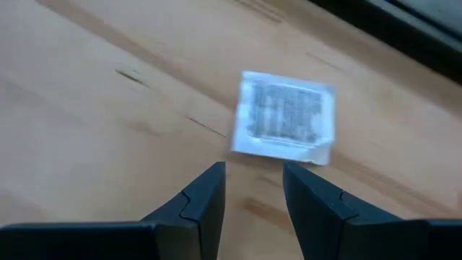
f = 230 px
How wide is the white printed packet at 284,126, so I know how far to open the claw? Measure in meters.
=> 0.055m.
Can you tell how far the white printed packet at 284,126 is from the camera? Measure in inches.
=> 5.0in.
